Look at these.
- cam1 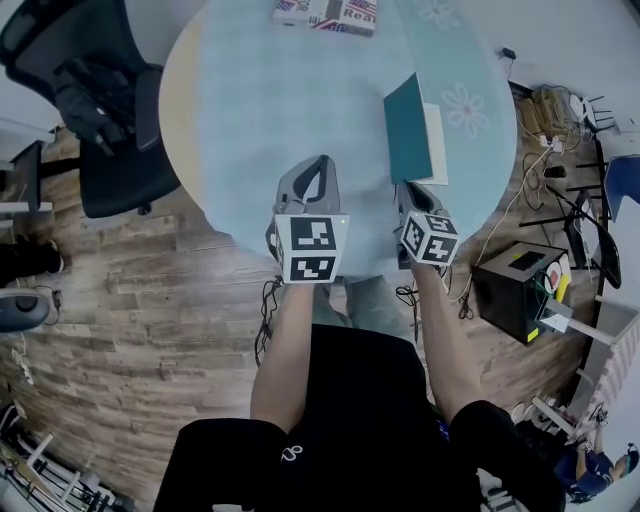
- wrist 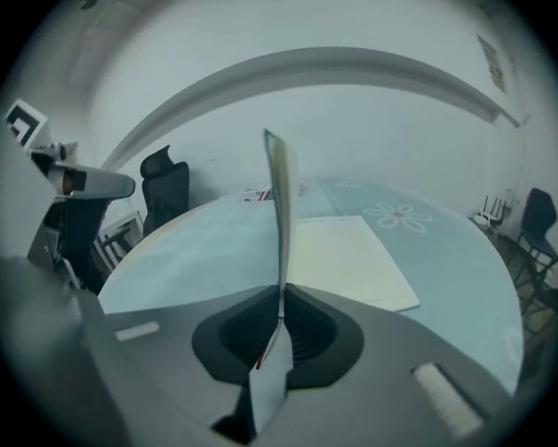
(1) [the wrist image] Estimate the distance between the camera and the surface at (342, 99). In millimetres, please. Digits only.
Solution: 589
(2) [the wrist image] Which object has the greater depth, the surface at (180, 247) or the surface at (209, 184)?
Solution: surface at (209, 184)
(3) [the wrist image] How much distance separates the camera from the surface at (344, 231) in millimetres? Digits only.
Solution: 248
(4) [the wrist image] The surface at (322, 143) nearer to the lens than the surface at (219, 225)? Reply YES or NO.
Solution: NO
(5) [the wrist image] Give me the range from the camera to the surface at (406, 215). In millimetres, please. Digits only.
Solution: 241
